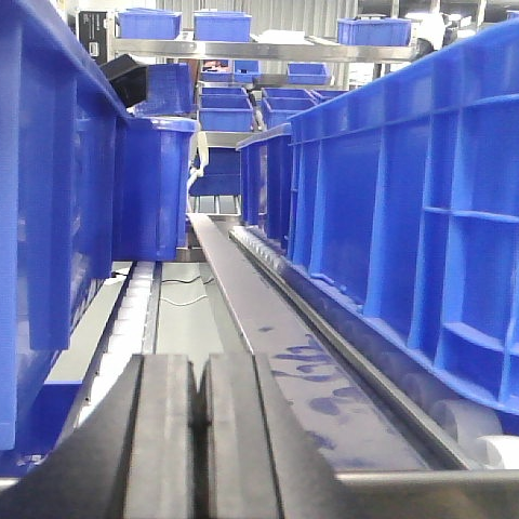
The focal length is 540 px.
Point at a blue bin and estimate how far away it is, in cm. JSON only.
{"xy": [152, 162], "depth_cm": 67.3}
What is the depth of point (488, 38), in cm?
22.5
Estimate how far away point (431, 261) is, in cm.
26.7
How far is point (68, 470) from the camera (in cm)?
7.2
